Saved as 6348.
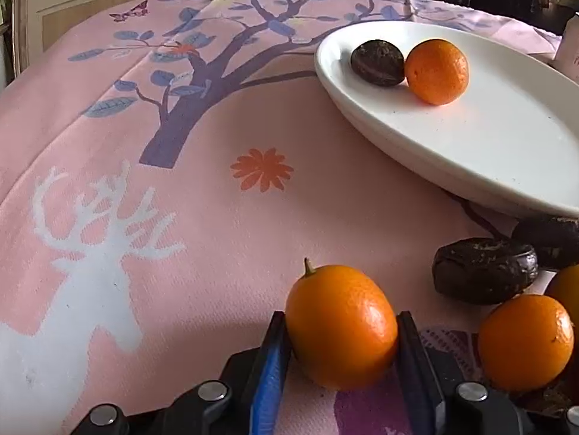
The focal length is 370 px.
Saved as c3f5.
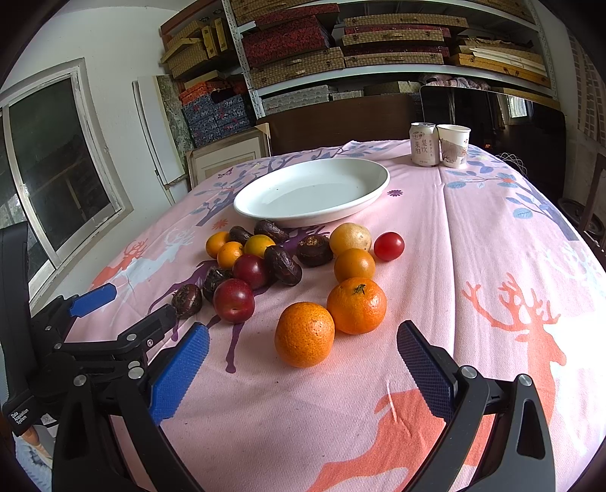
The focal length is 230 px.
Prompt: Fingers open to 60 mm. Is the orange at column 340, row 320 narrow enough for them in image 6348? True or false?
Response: True.

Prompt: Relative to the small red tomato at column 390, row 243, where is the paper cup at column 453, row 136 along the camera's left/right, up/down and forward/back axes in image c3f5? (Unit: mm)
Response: Right by 200 mm / up by 219 mm / forward by 114 mm.

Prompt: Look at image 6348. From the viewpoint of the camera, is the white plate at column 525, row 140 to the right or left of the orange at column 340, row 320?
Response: Right.

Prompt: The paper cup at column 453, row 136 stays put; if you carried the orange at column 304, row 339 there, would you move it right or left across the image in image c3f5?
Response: Right.

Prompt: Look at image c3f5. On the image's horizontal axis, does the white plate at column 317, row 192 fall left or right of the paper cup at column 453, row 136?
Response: Left.

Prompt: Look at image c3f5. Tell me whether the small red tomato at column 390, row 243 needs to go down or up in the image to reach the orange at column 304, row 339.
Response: Down.

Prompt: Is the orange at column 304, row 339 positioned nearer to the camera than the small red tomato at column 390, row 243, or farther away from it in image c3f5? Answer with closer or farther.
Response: Closer.

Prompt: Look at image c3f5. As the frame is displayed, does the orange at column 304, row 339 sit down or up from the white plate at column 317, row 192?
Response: Down.

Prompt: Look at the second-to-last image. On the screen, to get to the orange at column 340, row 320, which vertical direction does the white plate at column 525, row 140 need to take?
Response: Down.

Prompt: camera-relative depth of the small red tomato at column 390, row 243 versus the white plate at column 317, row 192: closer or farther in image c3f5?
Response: Closer.

